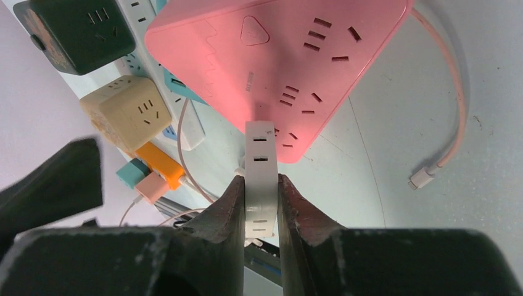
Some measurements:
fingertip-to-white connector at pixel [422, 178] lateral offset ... 11 cm to the right
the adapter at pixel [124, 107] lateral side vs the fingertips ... left
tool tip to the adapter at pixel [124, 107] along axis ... 10 cm
